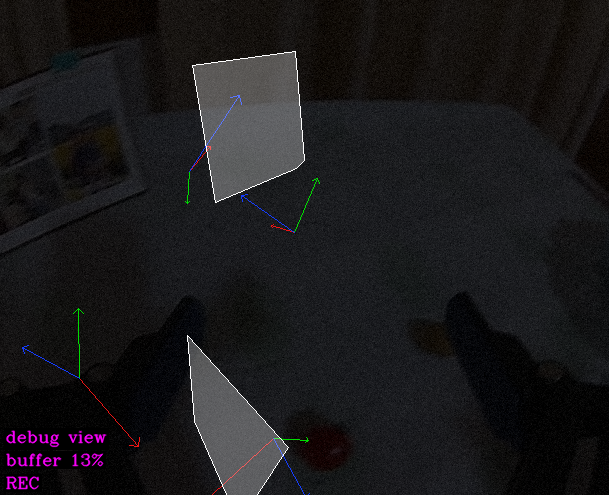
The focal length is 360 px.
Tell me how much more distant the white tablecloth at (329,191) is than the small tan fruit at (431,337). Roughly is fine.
112 millimeters

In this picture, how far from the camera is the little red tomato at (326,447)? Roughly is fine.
174 millimeters

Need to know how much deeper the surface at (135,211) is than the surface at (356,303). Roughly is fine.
43 millimeters

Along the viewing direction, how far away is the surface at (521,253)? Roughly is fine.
306 millimeters

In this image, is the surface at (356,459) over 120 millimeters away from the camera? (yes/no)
Yes

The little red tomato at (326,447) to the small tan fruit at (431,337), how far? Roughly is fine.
107 millimeters

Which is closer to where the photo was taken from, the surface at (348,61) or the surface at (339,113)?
The surface at (339,113)

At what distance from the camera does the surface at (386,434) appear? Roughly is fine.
199 millimeters

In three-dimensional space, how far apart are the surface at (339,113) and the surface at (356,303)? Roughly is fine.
263 millimeters

